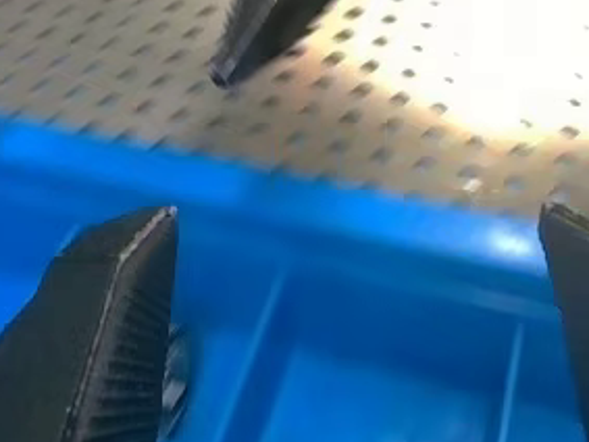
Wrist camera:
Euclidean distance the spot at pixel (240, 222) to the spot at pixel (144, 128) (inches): 5
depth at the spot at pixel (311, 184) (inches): 7
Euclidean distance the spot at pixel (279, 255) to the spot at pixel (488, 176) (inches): 4
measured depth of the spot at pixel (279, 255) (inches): 8
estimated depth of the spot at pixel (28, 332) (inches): 3
